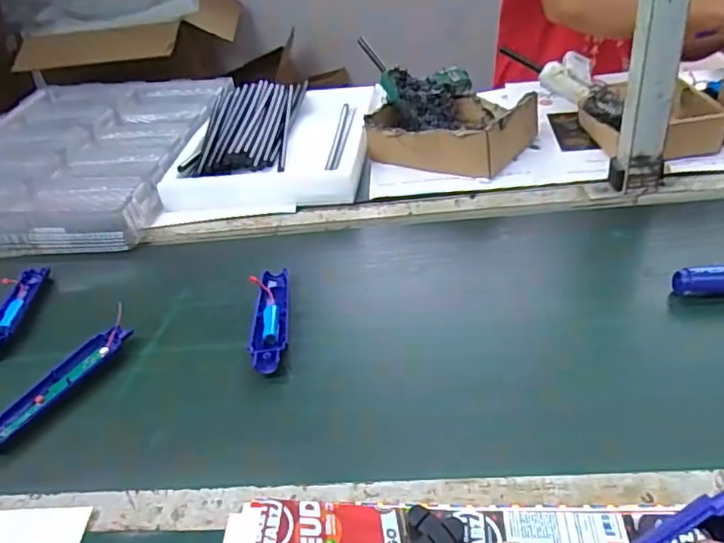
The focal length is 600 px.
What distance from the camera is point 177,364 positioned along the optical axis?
0.628 metres

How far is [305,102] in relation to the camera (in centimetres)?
109.9

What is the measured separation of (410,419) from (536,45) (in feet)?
2.845

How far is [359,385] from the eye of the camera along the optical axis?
0.582m

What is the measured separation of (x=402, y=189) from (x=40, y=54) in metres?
1.691

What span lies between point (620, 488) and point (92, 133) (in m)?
1.024

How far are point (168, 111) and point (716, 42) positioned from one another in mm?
1010

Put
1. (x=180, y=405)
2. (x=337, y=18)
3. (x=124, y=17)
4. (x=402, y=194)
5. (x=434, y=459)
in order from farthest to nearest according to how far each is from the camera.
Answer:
1. (x=337, y=18)
2. (x=124, y=17)
3. (x=402, y=194)
4. (x=180, y=405)
5. (x=434, y=459)

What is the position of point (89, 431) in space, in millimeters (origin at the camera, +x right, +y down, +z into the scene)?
(-273, 159, 594)

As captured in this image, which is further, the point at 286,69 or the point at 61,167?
the point at 286,69

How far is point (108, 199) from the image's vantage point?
88.1 centimetres

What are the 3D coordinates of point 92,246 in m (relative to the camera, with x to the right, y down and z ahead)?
(-0.373, -0.035, 0.824)

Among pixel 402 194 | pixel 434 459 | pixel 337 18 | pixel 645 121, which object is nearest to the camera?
pixel 434 459

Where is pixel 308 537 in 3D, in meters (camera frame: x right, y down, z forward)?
(-0.038, 0.190, 0.431)

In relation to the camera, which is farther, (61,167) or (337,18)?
(337,18)

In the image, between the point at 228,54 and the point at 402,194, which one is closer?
the point at 402,194

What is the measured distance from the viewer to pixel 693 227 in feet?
2.588

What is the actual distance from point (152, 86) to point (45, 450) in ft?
2.996

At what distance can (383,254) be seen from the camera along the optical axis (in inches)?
31.51

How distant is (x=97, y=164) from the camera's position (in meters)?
0.997

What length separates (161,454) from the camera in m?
0.613

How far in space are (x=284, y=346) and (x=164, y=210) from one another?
38.5 centimetres

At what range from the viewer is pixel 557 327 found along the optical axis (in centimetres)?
79.6
